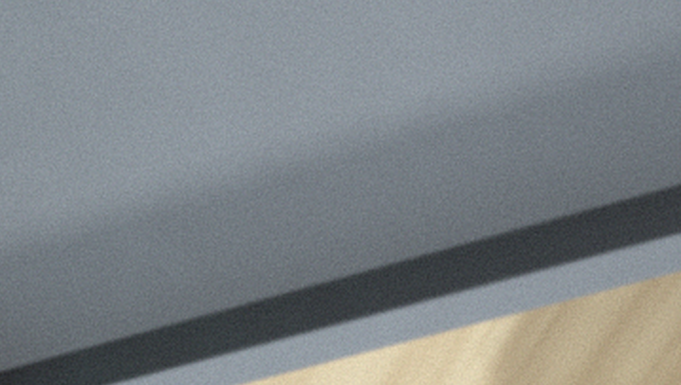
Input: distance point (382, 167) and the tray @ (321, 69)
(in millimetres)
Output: 17 millimeters
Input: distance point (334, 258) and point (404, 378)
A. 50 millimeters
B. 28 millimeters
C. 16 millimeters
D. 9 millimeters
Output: B
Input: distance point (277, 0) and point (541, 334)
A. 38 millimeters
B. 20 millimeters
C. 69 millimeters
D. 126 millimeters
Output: C
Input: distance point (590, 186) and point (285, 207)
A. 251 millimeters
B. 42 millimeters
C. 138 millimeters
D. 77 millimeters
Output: B
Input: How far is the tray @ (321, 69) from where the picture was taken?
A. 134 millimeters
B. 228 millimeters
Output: A
